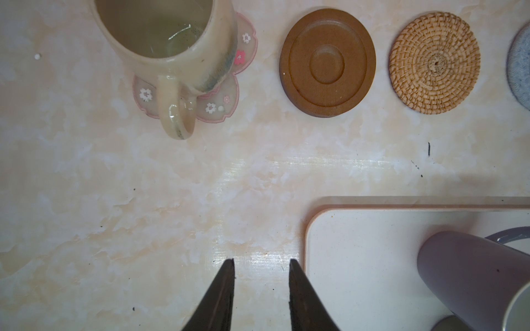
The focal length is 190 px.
* **the lavender mug near column 464, row 272 left or right of hand:** right
* **up/down move to align with the lavender mug near column 464, row 272 (tool frame):** down: 0.09 metres
* **Euclidean distance to the tray near column 358, row 258 from fingertips:** 0.20 metres
